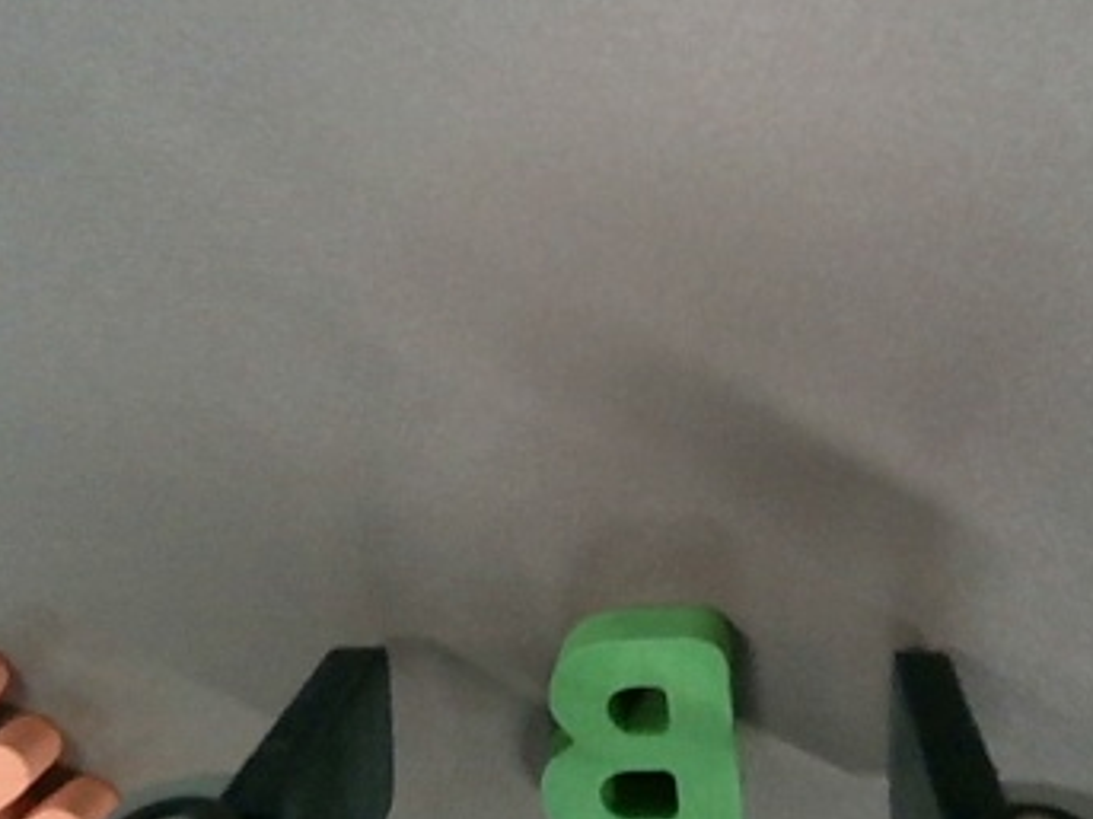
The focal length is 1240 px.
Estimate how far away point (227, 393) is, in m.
0.154
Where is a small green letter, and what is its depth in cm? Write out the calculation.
Pixel: (645, 772)
Edge pixels: (559, 736), (734, 736)
Size in the image = 734 − 559 = 175 px
Actual size ≈ 2.1 cm
Distance = focal length × actual size / size in the image = 1240 × 2.1 / 175 = 14.9 cm
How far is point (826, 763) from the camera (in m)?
0.159
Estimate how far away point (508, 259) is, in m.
0.147
